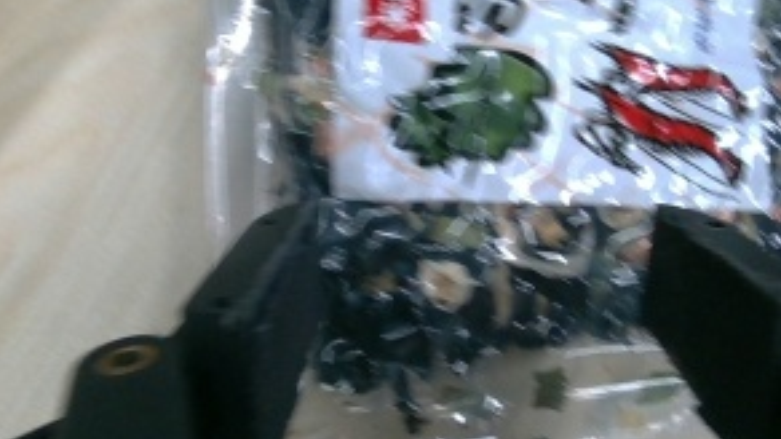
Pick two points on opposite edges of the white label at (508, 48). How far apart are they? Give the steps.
True span ≈ 10.1 cm
Opposite edges: (335, 48), (752, 48)
Apparent span = 752 - 335 = 417 px
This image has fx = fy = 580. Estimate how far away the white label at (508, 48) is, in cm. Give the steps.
Depth = focal length * true span / apparent span = 580 * 10.1 / 417 = 14.0 cm
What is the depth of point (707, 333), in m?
0.082
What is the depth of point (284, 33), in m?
0.134
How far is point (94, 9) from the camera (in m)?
0.147
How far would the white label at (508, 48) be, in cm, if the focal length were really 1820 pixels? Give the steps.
Depth = focal length * true span / apparent span = 1820 * 10.1 / 417 = 44.1 cm
